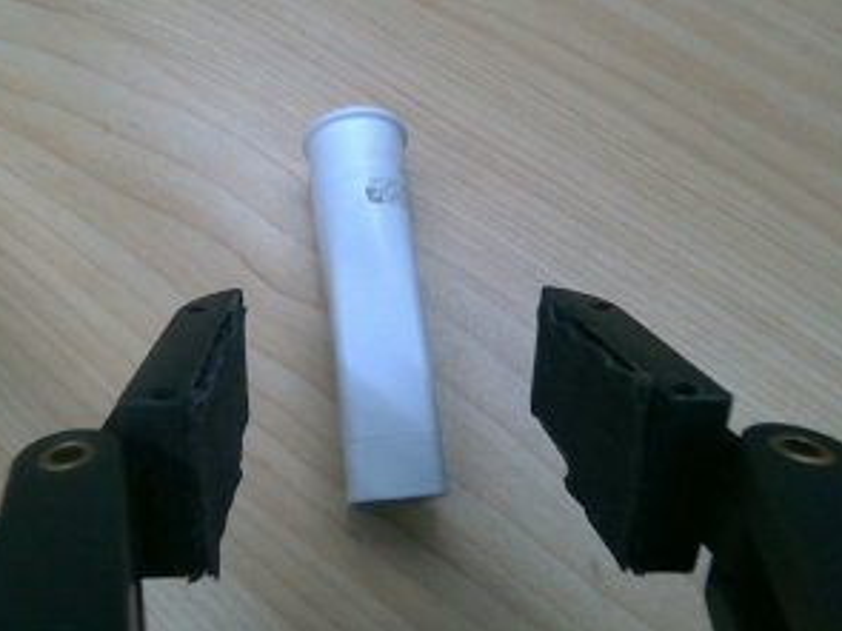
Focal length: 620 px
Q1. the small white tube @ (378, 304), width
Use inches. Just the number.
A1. 0.8

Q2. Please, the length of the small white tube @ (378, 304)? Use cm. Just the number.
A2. 8.8

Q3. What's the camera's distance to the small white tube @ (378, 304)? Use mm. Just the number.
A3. 132

